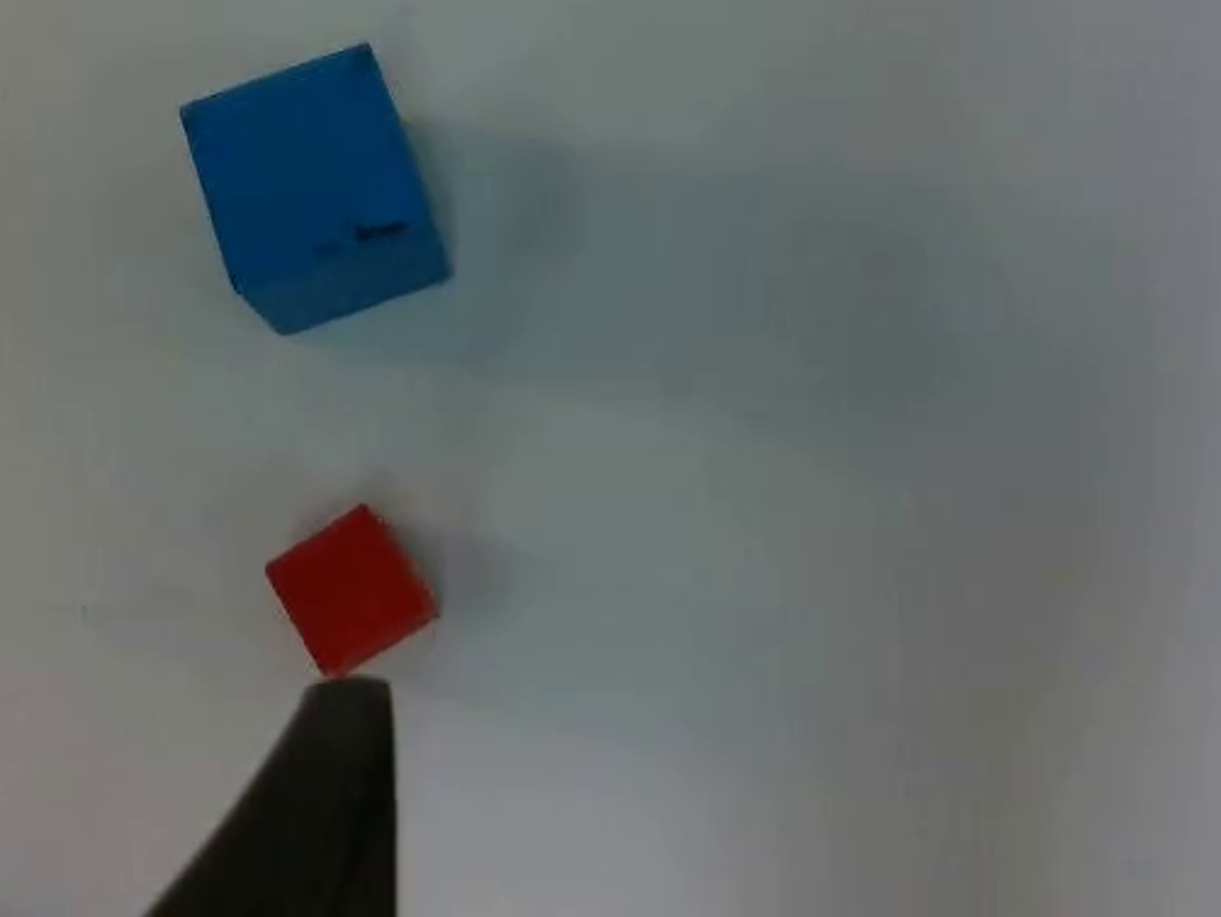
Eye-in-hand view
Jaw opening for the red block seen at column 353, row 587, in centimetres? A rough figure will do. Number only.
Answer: 3
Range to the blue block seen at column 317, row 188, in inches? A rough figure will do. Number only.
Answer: 14
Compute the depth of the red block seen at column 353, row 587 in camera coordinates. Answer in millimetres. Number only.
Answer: 353
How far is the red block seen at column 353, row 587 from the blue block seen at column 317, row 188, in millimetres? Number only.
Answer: 96
